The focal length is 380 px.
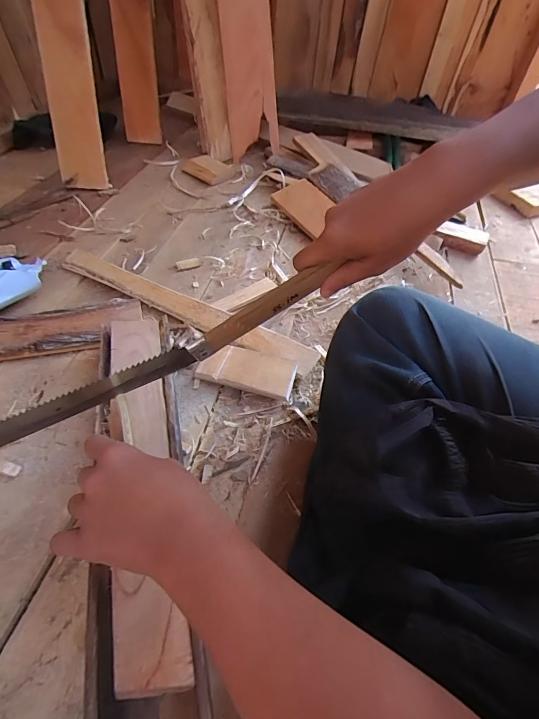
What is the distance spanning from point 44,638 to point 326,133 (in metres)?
1.18

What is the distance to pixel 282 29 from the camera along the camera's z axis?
117.0cm

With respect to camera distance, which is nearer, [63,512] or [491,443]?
[491,443]

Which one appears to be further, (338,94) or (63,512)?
(338,94)

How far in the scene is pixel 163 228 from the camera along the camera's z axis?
79.5cm

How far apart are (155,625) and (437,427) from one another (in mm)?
273

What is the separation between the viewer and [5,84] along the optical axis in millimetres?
1023

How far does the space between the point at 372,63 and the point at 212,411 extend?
48.55 inches

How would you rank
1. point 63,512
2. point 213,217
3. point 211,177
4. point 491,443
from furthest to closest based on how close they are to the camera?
1. point 211,177
2. point 213,217
3. point 63,512
4. point 491,443

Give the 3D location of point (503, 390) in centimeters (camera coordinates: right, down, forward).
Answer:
(19.4, 2.5, 31.3)

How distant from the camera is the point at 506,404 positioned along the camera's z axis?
305 mm

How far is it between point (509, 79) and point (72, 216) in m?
1.30

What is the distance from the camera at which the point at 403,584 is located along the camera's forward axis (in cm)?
23.5

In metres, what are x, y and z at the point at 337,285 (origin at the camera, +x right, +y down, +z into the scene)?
(0.061, -0.067, 0.341)

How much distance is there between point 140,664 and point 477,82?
61.17 inches

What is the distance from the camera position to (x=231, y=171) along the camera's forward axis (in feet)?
3.16

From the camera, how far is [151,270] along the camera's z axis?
2.247ft

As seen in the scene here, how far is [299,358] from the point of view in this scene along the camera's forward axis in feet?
1.76

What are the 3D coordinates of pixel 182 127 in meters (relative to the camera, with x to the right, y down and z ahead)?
(-0.264, -0.699, 1.139)

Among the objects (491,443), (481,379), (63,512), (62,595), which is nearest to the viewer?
(491,443)

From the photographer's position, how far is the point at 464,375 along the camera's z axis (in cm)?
32.2

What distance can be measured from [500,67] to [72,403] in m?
1.47
